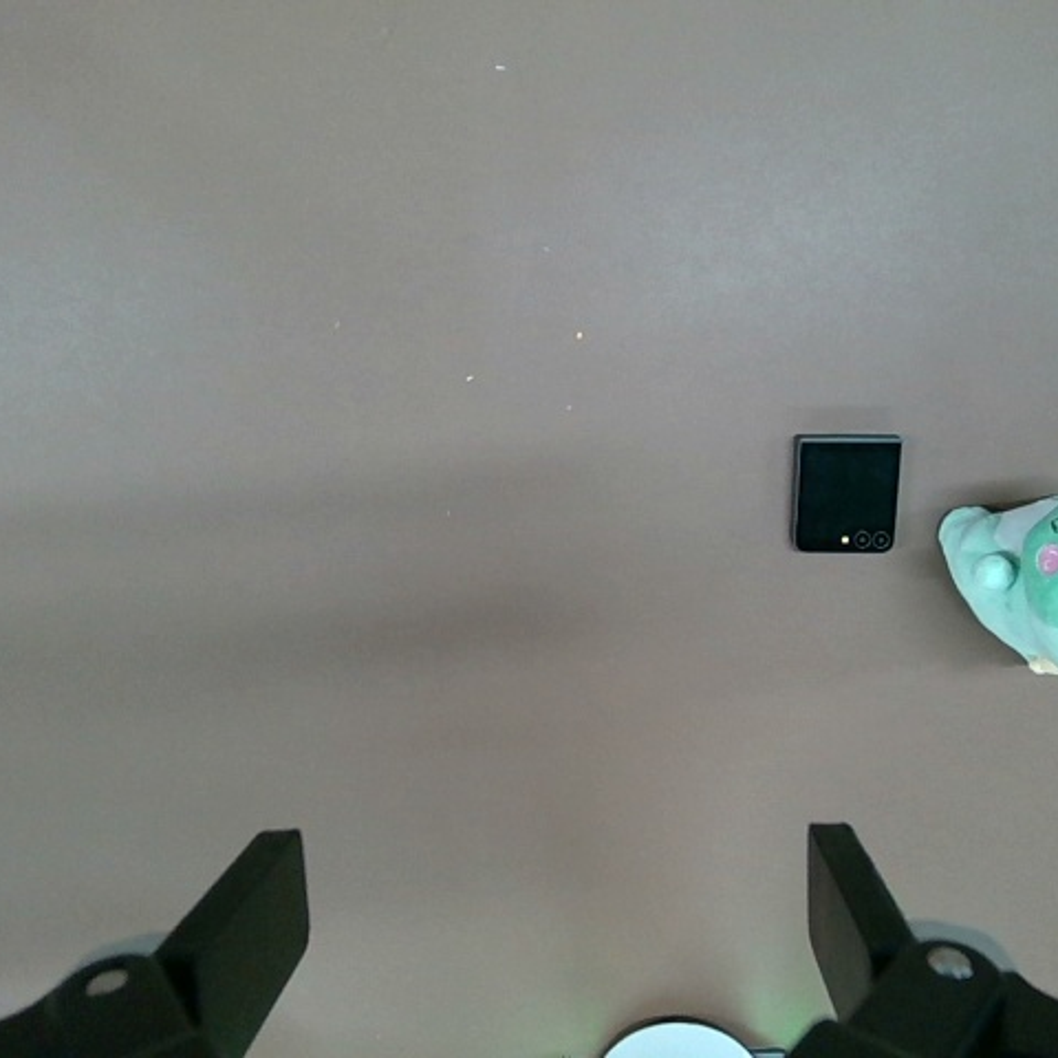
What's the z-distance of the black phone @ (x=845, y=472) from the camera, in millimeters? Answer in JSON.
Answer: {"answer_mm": 596}
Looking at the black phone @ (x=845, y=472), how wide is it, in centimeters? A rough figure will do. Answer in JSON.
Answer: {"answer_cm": 7}
